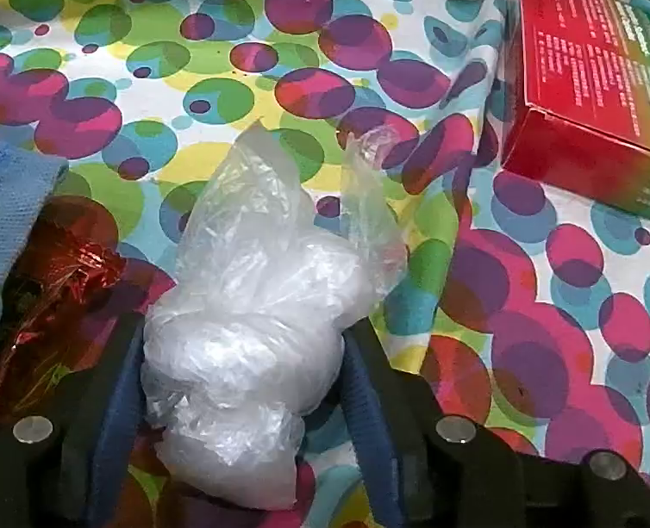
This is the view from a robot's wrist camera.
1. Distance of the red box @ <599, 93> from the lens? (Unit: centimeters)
15.9
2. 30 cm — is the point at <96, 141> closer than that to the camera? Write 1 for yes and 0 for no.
1
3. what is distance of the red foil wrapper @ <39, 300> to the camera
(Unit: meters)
0.107
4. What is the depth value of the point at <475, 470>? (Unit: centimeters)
7.6
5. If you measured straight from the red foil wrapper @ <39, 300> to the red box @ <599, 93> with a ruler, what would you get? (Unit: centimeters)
18.0
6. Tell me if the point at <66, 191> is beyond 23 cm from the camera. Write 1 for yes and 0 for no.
0
